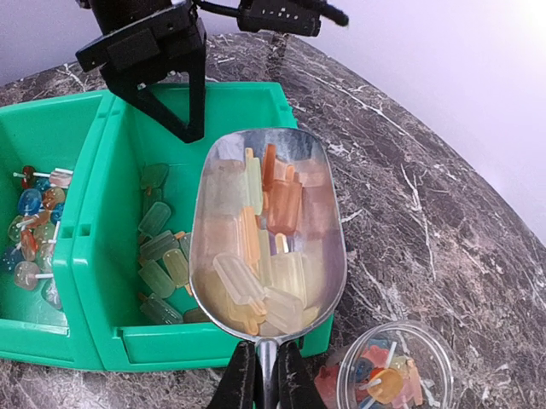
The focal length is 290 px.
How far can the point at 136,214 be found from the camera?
19.7 cm

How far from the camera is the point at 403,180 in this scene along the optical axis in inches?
13.51

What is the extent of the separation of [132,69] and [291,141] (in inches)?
4.10

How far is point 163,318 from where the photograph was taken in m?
0.169

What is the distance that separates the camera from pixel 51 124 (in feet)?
0.591

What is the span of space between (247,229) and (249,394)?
0.058m

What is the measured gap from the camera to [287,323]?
3.55 inches

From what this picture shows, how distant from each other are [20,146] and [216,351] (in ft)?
0.735

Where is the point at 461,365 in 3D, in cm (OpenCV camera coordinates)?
(17.9, 14.7, 19.8)

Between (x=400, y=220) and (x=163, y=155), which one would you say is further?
(x=400, y=220)

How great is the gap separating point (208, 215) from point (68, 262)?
0.067m

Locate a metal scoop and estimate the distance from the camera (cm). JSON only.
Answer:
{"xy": [269, 169], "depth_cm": 12.1}

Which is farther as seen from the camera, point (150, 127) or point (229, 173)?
point (150, 127)

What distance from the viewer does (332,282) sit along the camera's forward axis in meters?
0.096

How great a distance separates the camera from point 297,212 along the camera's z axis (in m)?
0.111

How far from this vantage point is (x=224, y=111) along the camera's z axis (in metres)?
0.210

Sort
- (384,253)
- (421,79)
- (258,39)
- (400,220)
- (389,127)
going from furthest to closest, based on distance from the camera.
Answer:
(258,39), (421,79), (389,127), (400,220), (384,253)

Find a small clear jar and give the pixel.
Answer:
(392, 375)

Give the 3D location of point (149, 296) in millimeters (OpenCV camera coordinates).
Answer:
(-75, 60, 175)
